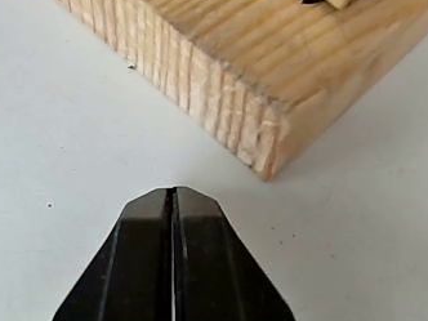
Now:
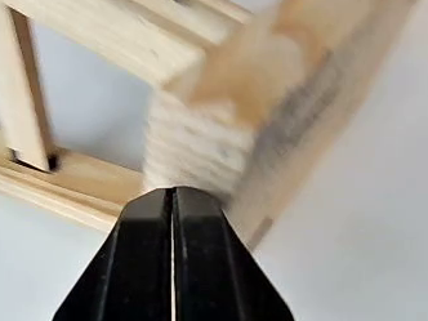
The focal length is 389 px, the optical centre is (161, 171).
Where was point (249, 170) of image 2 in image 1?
moved
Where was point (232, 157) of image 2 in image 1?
moved
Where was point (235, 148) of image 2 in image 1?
moved
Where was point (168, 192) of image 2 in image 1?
on the gripper
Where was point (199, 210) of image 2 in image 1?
on the gripper
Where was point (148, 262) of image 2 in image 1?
on the gripper
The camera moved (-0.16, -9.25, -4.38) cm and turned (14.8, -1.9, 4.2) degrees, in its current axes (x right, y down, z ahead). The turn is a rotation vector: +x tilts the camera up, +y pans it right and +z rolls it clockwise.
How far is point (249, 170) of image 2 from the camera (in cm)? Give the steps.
In image 1: it moved, so can't triangulate
Depth ~ 9.5 cm
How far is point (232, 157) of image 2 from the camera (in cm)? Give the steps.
In image 1: it moved, so can't triangulate
Depth ~ 8.9 cm
